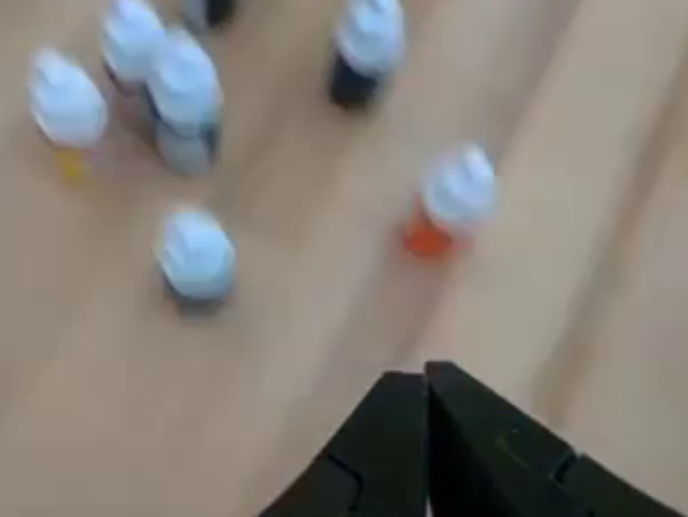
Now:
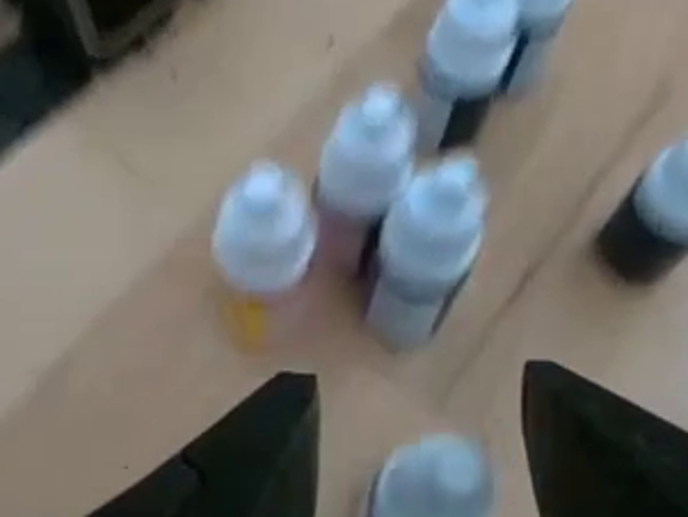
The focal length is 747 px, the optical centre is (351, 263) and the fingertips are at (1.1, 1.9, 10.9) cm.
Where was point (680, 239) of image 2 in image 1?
[369, 75]
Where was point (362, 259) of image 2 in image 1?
[152, 114]
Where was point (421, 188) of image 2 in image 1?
[167, 60]
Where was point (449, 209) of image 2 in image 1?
[186, 72]
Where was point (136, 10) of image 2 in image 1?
out of view
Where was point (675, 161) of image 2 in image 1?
[349, 23]
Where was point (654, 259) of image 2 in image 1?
[359, 93]
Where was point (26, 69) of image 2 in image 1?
out of view
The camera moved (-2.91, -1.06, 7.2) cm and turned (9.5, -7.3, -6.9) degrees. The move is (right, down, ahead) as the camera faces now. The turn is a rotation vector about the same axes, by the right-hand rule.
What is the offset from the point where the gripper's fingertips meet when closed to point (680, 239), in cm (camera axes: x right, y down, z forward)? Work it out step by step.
Same point in image 1: (369, 75)
Lens distortion: small
Without the rotation = (369, 75) rotated by (-9.5, 7.3, 6.9) degrees = (478, 210)
Disparity in x = 478 − 680 = -202 px
Pixels from centre = 478 − 351 = 127 px
Depth = (focal length × move right − pixels from centre × move ahead) ÷ disparity = (747 × (-2.91) − 127 × 7.2) ÷ (-202) = (-2173.77 − 914.4) ÷ (-202) = -3088.17 ÷ (-202) = 15.3 cm
Right of the camera = (x − centre x) × depth ÷ focal length = (680 − 351) × 15.3 ÷ 747 = 6.7 cm
Down from the camera = (y − centre y) × depth ÷ focal length = (239 − 263) × 15.3 ÷ 747 = -0.5 cm
Offset = (right, down, depth) − fingertips = (6.7, -0.5, 15.3) − (1.1, 1.9, 10.9) = (5.6, -2.4, 4.4) cm
Between the fingers? no
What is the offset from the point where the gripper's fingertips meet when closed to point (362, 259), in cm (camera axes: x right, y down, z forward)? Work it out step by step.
Same point in image 1: (152, 114)
Lens distortion: small
Without the rotation = (152, 114) rotated by (-9.5, 7.3, 6.9) degrees = (265, 226)
Disparity in x = 265 − 362 = -97 px
Pixels from centre = 265 − 351 = -86 px
Depth = (focal length × move right − pixels from centre × move ahead) ÷ disparity = (747 × (-2.91) − (-86) × 7.2) ÷ (-97) = (-2173.77 − (-619.2)) ÷ (-97) = -1554.57 ÷ (-97) = 16.0 cm
Right of the camera = (x − centre x) × depth ÷ focal length = (362 − 351) × 16.0 ÷ 747 = 0.2 cm
Down from the camera = (y − centre y) × depth ÷ focal length = (259 − 263) × 16.0 ÷ 747 = -0.1 cm
Offset = (right, down, depth) − fingertips = (0.2, -0.1, 16.0) − (1.1, 1.9, 10.9) = (-0.9, -2.0, 5.1) cm
Between the fingers? no
